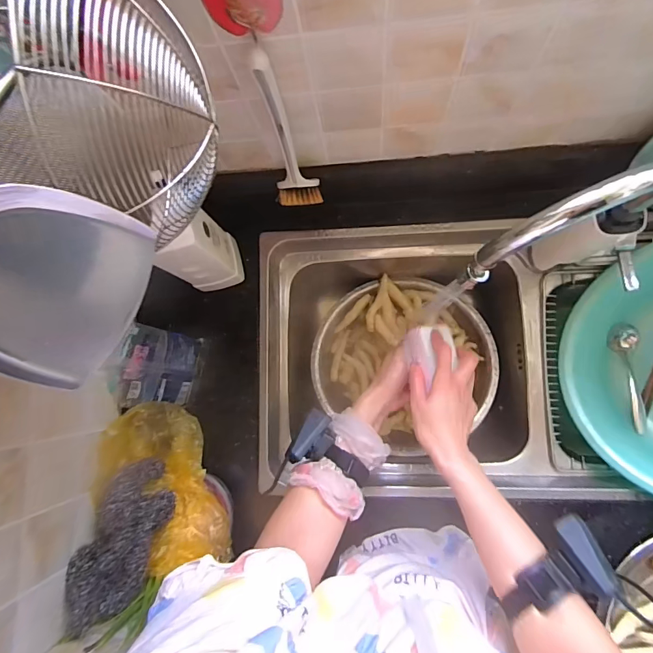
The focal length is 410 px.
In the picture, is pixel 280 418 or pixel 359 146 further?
pixel 280 418

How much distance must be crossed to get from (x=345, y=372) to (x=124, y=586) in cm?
47.5

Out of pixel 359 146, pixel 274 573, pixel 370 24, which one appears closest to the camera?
pixel 370 24

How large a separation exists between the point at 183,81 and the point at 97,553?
521mm

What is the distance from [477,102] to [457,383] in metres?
0.33

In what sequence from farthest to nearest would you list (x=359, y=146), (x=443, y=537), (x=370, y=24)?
1. (x=443, y=537)
2. (x=359, y=146)
3. (x=370, y=24)

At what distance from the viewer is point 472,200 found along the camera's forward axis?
2.008 feet

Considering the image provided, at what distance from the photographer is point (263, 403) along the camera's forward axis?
25.79 inches

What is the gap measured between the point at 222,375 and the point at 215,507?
198 mm

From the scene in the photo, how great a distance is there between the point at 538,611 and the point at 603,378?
1.408ft

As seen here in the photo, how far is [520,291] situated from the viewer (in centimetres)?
67.7

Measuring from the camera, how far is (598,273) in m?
0.66

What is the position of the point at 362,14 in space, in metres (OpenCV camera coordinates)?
(0.030, -0.261, 0.340)

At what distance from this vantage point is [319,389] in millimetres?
779

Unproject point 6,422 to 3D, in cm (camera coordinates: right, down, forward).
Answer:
(-31.3, 9.3, 39.8)

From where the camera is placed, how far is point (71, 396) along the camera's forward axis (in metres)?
0.48

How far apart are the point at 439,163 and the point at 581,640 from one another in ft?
1.83

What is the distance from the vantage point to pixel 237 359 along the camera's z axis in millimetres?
667

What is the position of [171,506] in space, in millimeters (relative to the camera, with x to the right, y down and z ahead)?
(-207, 240, 544)

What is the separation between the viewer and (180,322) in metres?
0.68

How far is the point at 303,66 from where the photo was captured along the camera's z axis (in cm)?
40.0

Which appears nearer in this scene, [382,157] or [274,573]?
[274,573]
